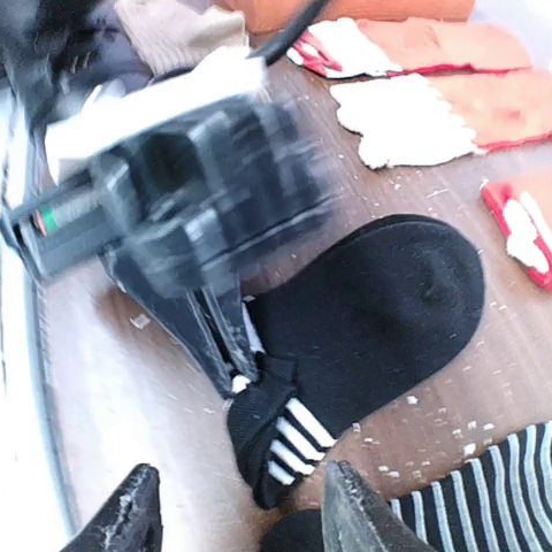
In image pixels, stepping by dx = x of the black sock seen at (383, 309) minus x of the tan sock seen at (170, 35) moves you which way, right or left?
right

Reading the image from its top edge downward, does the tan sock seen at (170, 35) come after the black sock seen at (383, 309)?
no

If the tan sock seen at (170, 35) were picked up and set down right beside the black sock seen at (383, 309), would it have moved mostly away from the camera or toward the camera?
toward the camera

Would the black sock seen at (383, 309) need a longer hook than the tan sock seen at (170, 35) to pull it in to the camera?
no

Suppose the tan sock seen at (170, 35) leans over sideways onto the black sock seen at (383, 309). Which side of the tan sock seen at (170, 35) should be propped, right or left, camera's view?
right

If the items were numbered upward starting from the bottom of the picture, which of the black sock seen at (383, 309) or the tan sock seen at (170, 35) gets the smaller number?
the black sock

